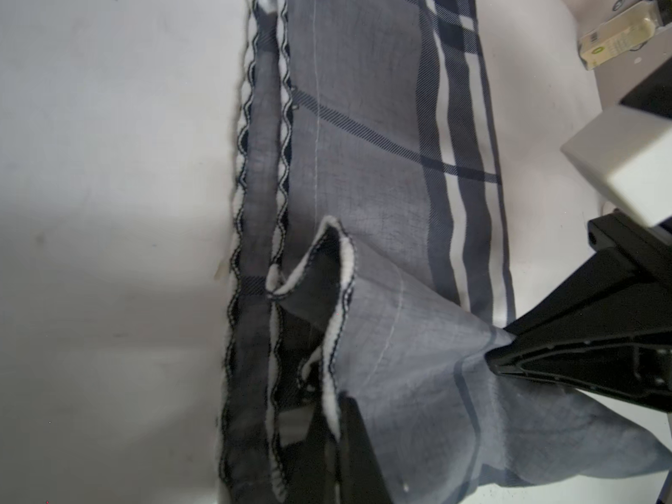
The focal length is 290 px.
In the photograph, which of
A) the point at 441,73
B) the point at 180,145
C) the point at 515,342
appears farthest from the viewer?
the point at 441,73

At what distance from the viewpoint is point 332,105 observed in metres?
0.143

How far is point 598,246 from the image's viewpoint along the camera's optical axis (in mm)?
154

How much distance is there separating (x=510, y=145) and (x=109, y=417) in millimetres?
330

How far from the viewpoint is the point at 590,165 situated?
8.9 centimetres

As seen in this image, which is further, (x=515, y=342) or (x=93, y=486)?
(x=515, y=342)

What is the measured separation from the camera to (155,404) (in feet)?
0.309

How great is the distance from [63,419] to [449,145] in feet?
0.755

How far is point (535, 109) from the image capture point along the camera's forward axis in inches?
12.99

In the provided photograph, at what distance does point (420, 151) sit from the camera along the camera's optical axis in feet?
0.590

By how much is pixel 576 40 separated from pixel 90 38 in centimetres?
71.1

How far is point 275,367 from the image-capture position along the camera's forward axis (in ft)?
0.376

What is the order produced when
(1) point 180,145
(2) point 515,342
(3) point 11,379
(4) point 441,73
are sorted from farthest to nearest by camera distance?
1. (4) point 441,73
2. (2) point 515,342
3. (1) point 180,145
4. (3) point 11,379

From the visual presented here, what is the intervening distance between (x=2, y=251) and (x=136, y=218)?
0.032 m

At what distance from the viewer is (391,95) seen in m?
0.171

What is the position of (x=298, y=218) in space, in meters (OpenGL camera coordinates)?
(-0.017, 0.014, -0.127)

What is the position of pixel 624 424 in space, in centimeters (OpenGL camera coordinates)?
(14.1, -7.9, -13.9)

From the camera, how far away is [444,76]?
213 millimetres

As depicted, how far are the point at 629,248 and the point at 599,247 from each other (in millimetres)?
22

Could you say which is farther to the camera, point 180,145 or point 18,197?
point 180,145

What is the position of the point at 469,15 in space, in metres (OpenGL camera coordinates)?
(0.122, 0.202, -0.257)

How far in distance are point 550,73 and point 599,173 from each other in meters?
0.421
